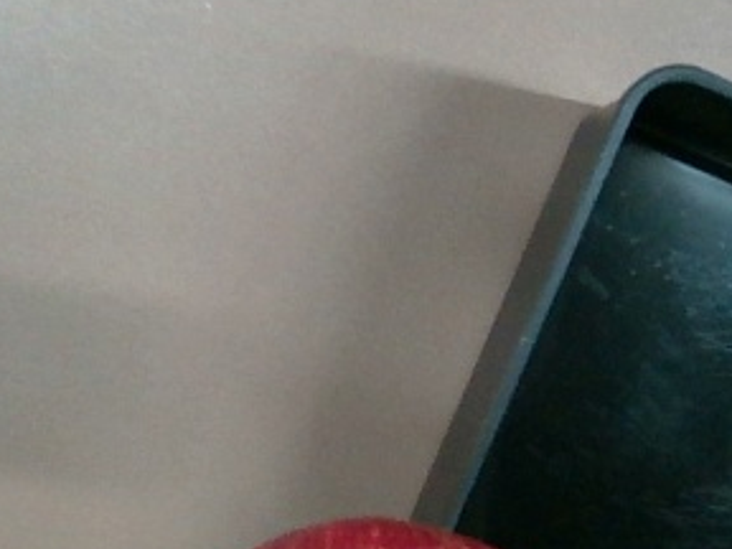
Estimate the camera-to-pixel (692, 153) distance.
Along the camera's viewing axis, pixel (692, 153) is 32.7 centimetres out.

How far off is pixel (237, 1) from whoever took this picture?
Pixel (237, 1) sits 32.9 centimetres from the camera.

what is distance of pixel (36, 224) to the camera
From where the picture was taken, pixel (36, 224) is about 34.6 centimetres away.

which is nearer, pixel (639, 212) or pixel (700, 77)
Pixel (639, 212) and pixel (700, 77) differ in depth, and the closer of them is pixel (700, 77).

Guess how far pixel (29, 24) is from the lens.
The camera sees pixel (29, 24) at a depth of 33.5 centimetres.

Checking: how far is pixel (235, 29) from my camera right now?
Pixel (235, 29) is at a depth of 33.1 centimetres.

